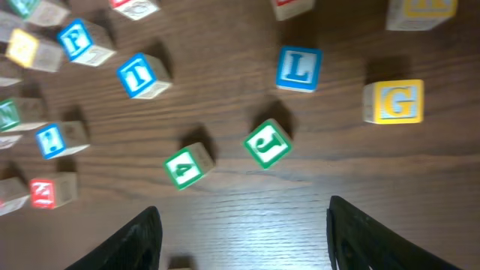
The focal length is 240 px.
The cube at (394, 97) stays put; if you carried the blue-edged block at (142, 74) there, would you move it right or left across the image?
right
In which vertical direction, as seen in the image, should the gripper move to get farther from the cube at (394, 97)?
down
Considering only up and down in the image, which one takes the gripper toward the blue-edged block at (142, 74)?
up
